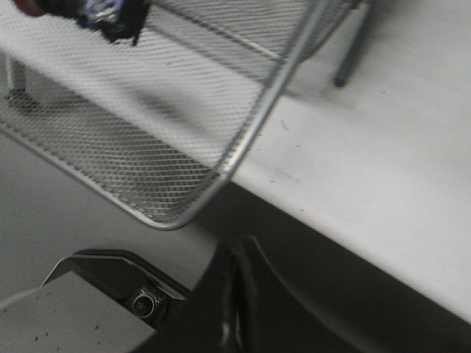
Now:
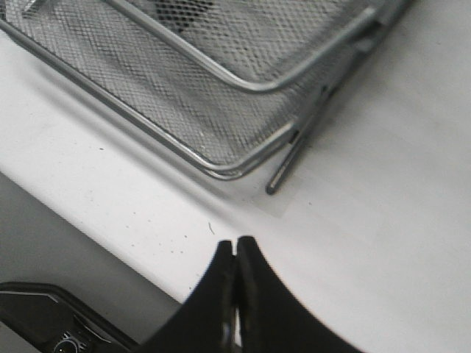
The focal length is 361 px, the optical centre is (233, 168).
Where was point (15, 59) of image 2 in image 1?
out of view
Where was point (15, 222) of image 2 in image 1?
[83, 200]
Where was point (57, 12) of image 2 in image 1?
out of view
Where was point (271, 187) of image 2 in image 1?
[340, 79]
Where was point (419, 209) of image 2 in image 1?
out of view
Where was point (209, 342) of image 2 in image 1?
on the gripper
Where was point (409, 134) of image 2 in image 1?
out of view
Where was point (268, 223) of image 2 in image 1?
[340, 115]
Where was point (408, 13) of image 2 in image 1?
out of view
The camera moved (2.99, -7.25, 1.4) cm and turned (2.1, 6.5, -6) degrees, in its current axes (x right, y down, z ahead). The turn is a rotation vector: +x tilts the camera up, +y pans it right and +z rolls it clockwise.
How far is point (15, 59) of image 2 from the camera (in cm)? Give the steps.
In image 1: out of view, so can't triangulate
Estimated depth ≈ 33.2 cm
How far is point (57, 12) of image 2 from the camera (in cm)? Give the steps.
In image 1: out of view, so can't triangulate
Estimated depth ≈ 31.8 cm
